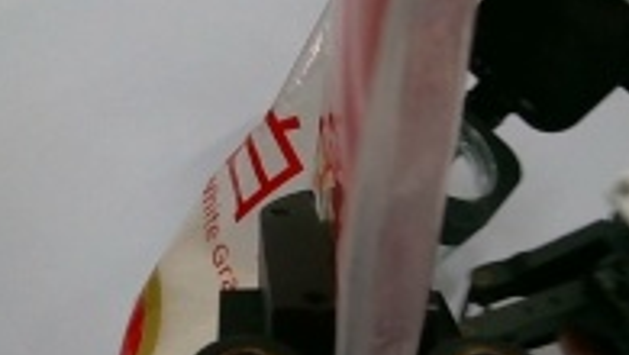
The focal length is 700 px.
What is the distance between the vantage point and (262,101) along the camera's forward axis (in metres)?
0.41

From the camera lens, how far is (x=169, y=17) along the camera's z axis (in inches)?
16.39

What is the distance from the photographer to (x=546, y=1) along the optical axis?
32.7 centimetres

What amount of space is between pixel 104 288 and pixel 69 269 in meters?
0.02

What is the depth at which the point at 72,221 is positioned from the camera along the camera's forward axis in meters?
0.31

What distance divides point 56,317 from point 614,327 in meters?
0.21

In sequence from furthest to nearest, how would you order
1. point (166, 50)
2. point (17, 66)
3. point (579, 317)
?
point (166, 50)
point (17, 66)
point (579, 317)

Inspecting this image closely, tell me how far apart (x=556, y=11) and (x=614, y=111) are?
270mm

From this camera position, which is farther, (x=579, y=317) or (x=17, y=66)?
(x=17, y=66)

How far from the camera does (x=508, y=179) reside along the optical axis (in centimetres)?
33.2

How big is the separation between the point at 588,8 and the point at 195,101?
19.8cm

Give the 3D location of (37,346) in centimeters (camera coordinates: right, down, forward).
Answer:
(-11.2, 6.8, 26.8)

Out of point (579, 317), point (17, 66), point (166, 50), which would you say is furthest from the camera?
point (166, 50)

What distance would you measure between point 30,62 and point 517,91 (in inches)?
9.52

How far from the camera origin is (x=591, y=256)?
275 millimetres

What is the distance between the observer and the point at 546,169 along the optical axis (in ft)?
1.60

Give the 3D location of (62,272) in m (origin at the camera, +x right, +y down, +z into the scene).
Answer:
(-0.109, 0.041, 0.292)

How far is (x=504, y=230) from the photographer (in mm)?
435

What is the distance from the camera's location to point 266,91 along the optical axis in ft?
1.36

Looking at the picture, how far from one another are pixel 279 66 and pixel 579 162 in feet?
0.74

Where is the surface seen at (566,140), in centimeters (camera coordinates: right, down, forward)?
(17.6, -2.5, 51.7)

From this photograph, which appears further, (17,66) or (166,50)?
(166,50)
